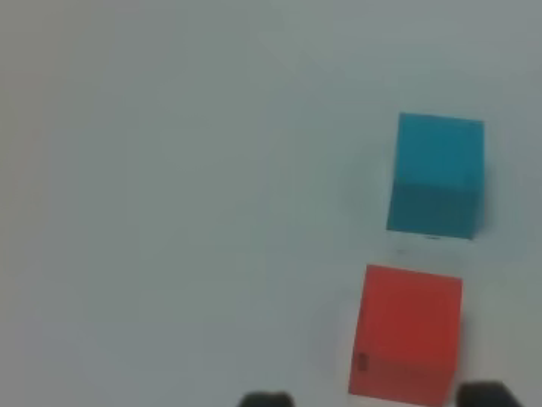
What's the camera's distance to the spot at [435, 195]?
Roughly 399 mm.
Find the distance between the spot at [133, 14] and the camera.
Roughly 524 mm.
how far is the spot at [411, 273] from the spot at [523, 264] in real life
Roughly 71 mm.
